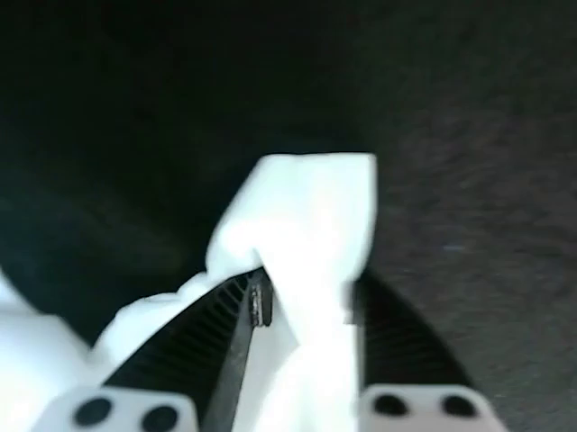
Prompt: The point at (225, 343) to the point at (170, 337), how far in metres? Leave out the unit.
Response: 0.013

Prompt: Which one is more in the foreground, the point at (170, 337) or the point at (455, 398)?
Response: point at (455, 398)

Prompt: what is distance between the point at (525, 409) and the point at (90, 413)
Answer in metres. Leave out the unit.
Response: 0.179

Prompt: Would you say the point at (506, 400) lies more than 0.3 m from where the camera is? Write 1 for yes and 0 for no.
Response: 0

Prompt: What's the as-the-crow-flies distance from the point at (506, 400) to the point at (541, 378) in metres? Leave out the unit.
Response: 0.019

Prompt: How far is the point at (225, 343) from me, looking through this camera in metres? Leave out the unit.
Response: 0.096

